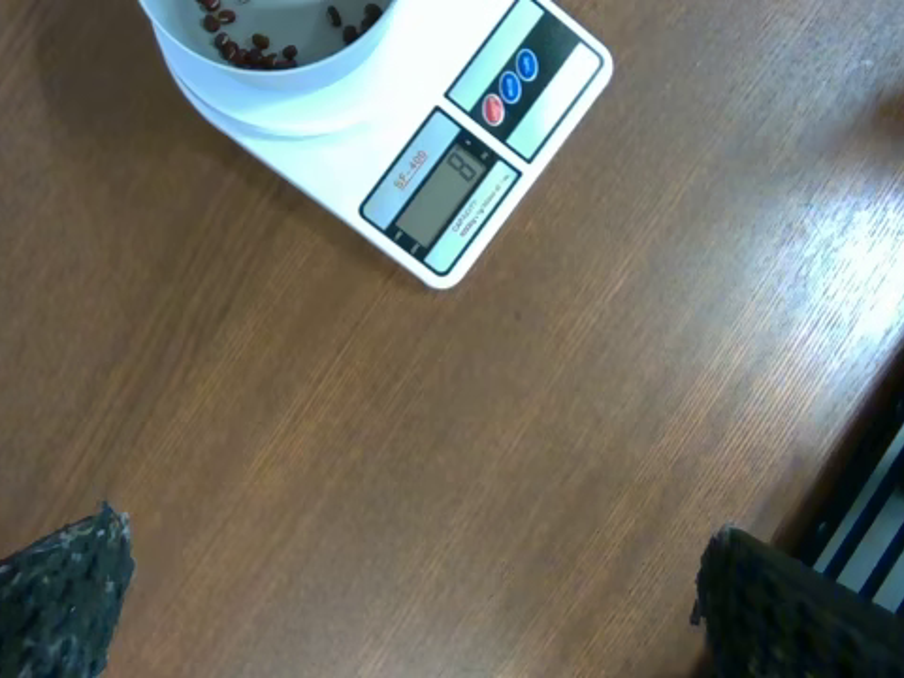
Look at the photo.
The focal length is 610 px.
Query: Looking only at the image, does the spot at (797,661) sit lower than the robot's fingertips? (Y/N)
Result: Y
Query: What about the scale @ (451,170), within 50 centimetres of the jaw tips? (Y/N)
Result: Y
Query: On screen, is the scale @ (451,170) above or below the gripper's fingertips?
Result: above
